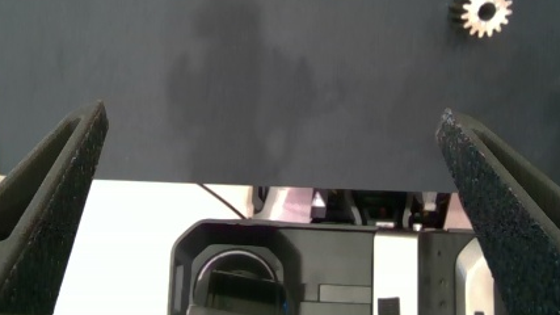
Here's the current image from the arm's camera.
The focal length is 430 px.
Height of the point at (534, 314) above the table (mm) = 325
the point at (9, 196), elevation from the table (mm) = 318
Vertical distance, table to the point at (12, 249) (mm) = 332
